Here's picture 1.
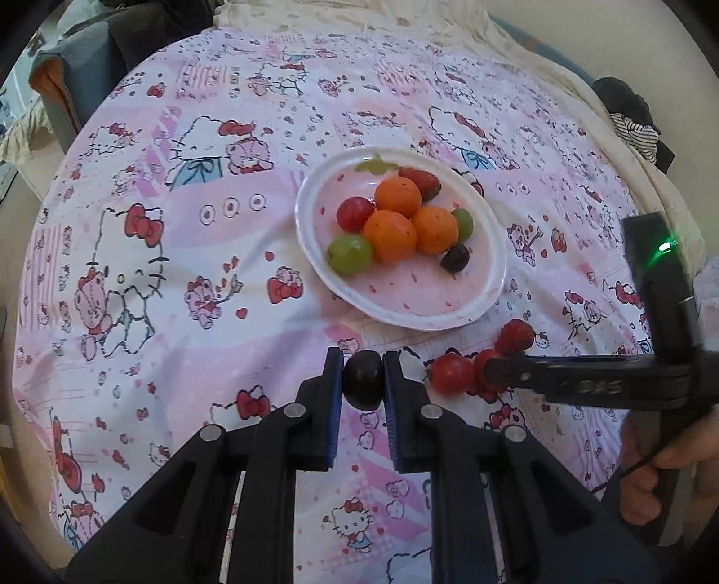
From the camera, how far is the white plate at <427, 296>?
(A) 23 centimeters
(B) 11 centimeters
A
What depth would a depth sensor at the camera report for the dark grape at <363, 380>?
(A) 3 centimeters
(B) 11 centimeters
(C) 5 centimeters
B
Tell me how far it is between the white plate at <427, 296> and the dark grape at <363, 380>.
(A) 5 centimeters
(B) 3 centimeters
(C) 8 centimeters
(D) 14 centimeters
D
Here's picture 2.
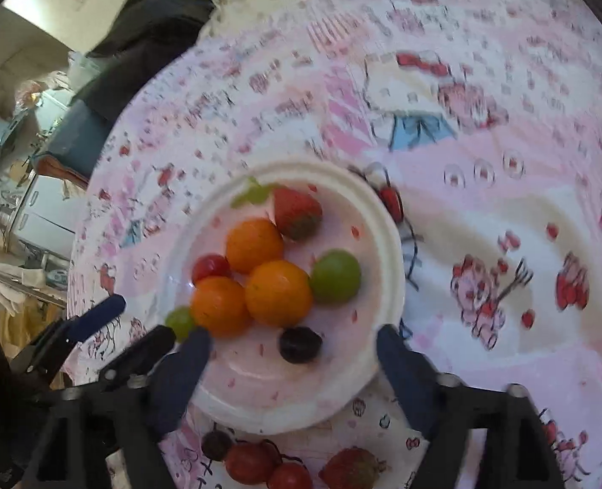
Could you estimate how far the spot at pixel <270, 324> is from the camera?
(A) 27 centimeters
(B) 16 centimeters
B
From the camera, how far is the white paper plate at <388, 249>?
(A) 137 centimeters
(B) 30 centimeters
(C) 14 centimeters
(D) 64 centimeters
C
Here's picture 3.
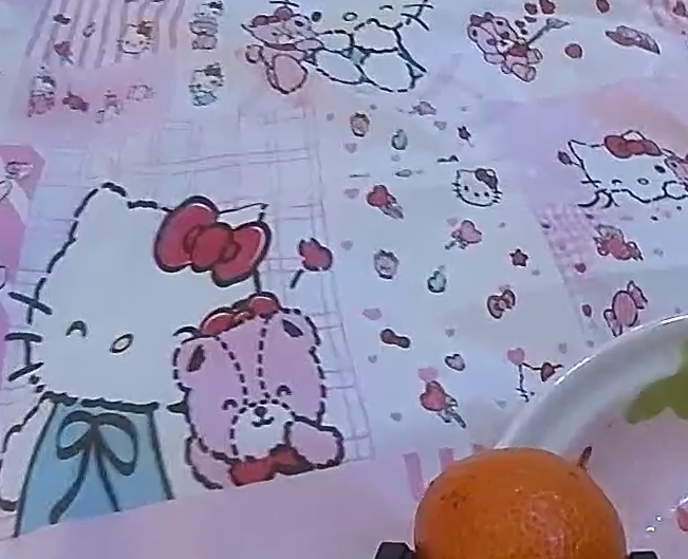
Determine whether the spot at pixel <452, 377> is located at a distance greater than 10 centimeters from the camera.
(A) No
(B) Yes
B
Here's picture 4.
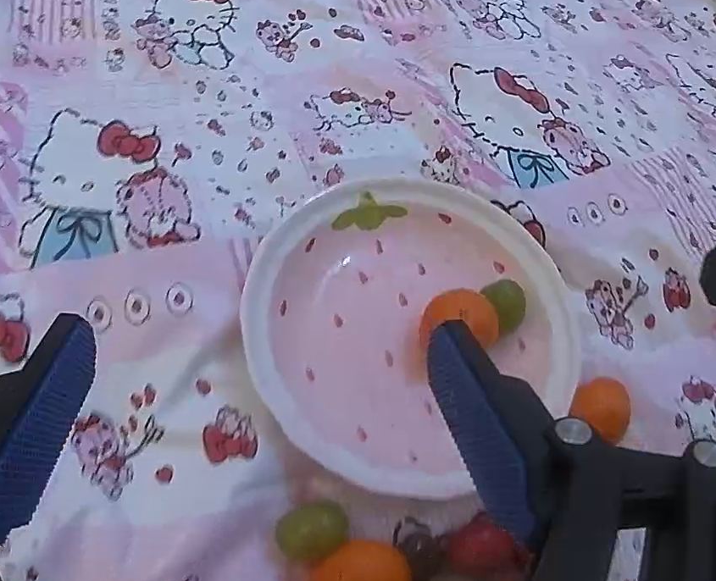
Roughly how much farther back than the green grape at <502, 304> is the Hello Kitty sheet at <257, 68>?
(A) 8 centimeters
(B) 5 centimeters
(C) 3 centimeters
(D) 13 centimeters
A
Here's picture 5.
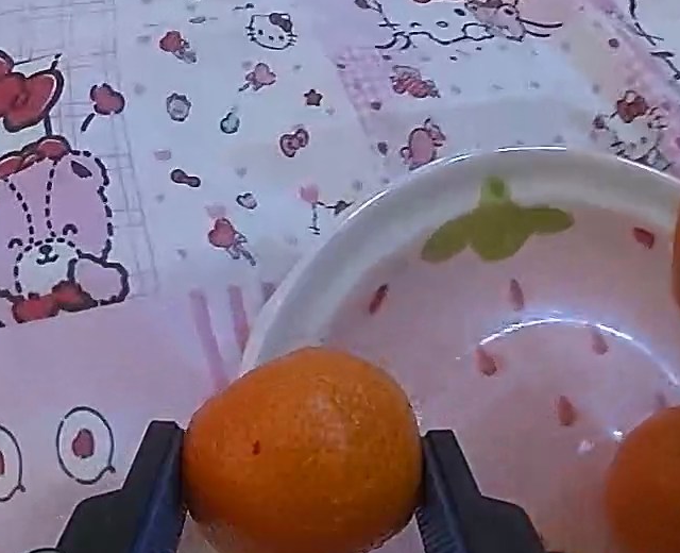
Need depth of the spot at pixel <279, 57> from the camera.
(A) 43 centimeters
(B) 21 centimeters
B
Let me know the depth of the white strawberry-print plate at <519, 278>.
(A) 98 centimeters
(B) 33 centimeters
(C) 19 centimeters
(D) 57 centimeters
C
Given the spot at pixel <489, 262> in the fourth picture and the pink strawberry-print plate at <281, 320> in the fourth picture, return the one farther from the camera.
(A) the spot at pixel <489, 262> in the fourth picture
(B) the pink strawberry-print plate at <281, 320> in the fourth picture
A
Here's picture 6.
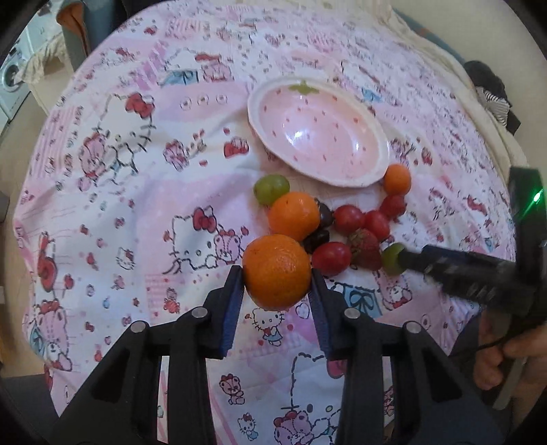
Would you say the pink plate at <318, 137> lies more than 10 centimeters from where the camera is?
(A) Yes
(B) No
A
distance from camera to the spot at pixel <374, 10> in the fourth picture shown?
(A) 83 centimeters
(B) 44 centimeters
B
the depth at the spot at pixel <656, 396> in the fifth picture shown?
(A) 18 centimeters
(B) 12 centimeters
A
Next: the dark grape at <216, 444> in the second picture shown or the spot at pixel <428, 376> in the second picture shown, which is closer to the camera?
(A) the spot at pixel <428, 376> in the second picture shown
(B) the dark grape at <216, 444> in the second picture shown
A
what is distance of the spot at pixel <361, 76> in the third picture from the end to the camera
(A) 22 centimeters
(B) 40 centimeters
B
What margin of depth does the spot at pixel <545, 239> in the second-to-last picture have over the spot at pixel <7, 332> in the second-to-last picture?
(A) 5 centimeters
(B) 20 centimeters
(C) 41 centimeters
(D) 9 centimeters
A
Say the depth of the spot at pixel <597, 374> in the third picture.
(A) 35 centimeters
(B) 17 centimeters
B
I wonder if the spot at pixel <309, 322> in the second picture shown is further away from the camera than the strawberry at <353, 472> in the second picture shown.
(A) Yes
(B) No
A
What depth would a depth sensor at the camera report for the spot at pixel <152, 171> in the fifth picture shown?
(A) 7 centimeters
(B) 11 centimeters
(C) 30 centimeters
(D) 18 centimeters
D
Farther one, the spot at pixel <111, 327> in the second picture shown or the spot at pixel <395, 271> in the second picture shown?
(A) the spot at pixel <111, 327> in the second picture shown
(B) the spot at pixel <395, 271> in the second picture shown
A
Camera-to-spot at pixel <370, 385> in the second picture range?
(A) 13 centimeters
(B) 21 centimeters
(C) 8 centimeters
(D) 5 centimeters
A
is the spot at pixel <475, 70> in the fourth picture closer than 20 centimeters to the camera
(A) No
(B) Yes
A
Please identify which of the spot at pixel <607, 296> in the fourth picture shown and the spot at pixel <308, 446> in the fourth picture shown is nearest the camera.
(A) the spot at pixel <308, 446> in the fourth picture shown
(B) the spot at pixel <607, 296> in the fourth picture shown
A
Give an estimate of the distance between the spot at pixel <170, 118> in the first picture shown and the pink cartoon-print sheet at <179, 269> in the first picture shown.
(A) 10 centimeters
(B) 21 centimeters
B
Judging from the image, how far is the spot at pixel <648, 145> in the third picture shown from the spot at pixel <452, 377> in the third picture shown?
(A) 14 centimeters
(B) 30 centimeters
A
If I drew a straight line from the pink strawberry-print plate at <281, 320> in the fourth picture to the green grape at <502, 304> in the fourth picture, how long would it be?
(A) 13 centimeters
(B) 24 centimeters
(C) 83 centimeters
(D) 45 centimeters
A
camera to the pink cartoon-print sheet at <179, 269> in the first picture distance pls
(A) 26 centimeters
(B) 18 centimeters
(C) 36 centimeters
B
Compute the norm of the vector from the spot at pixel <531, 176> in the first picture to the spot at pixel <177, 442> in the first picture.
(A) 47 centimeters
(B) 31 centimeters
A
